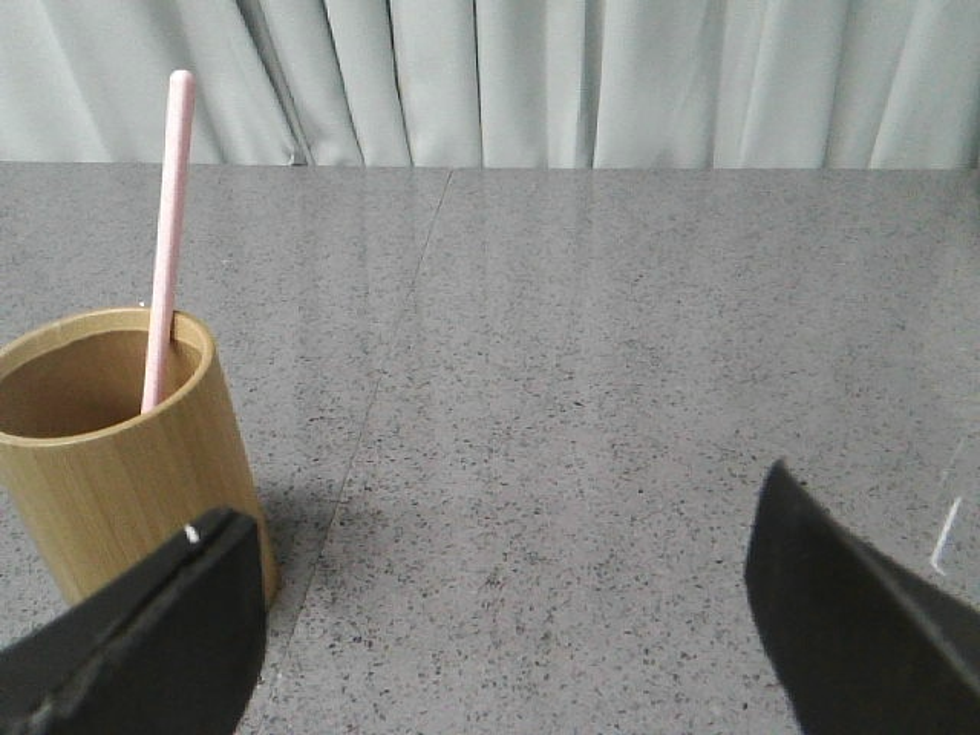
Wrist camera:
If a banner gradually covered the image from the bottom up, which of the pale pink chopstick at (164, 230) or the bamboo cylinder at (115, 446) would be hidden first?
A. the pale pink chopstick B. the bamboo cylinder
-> B
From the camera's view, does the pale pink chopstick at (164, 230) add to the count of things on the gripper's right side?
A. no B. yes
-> A
